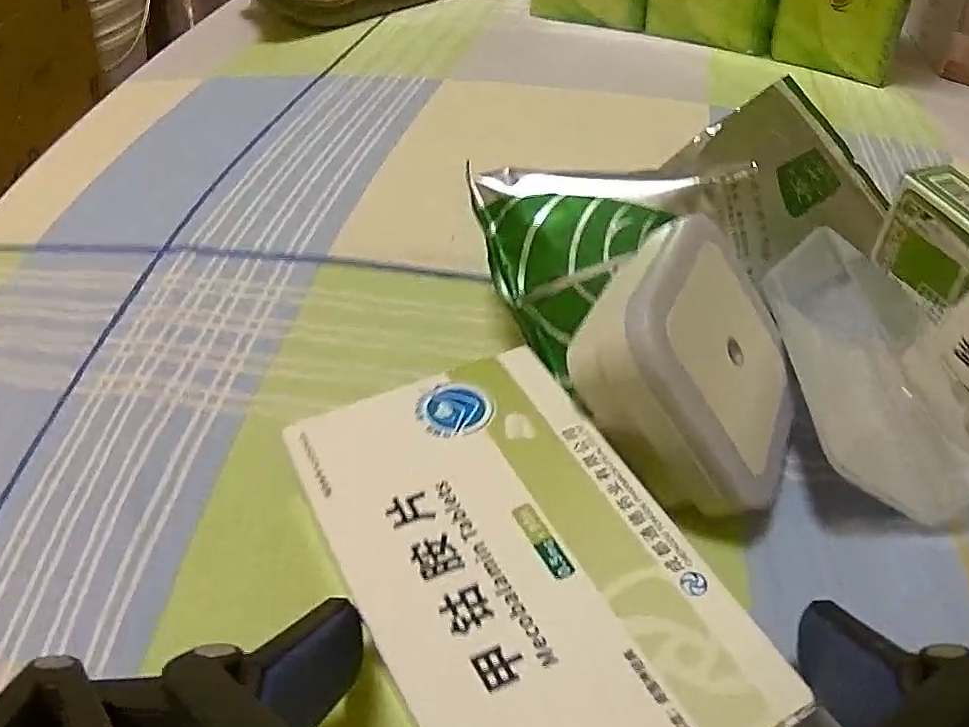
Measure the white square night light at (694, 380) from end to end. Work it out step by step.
True size ~ 7.0 cm
Edges: (618, 269), (774, 495)
Apparent size = sqrt((774 - 618)**2 + (495 - 269)**2) = 275 px
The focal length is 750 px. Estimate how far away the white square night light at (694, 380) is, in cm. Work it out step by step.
Distance = focal length * true size / apparent size = 750 * 7.0 / 275 = 19.1 cm
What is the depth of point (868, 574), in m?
0.189
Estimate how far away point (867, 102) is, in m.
0.409
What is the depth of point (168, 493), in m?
0.186
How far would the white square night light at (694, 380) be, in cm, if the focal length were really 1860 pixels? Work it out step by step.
Distance = focal length * true size / apparent size = 1860 * 7.0 / 275 = 47.3 cm
